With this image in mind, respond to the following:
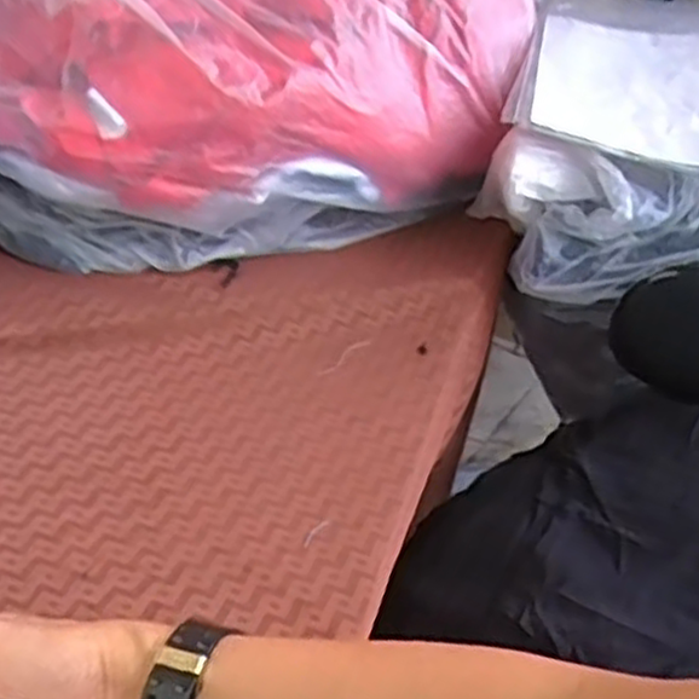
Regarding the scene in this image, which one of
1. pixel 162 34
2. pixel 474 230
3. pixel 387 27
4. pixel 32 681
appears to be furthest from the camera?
pixel 474 230

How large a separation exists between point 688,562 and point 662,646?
0.205 feet

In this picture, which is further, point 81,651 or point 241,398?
point 241,398

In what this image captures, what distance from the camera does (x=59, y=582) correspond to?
1.819 ft

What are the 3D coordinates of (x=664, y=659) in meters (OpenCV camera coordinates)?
(0.198, 0.195, 0.526)

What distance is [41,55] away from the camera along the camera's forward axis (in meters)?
0.63

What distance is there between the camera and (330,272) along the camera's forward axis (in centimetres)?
74.5

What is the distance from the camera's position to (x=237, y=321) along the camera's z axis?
2.352 ft

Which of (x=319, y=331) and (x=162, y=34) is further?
(x=319, y=331)

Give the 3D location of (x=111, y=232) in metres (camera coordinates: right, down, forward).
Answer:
(-0.191, -0.095, 0.726)

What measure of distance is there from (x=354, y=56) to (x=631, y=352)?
333 millimetres

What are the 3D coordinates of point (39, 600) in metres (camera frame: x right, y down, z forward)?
(-0.184, 0.151, 0.545)

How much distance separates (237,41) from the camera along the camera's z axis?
25.13 inches

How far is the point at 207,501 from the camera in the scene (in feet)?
1.96

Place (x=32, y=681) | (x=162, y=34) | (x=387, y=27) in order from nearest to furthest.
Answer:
(x=32, y=681) < (x=162, y=34) < (x=387, y=27)

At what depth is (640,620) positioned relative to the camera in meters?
0.54

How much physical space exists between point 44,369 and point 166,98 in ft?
0.74

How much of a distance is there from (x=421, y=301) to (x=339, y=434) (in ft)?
0.52

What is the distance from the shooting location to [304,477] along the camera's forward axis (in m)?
0.61

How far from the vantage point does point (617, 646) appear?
0.54 meters

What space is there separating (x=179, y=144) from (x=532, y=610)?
40.5cm

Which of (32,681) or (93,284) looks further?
(93,284)

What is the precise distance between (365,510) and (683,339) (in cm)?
31.0
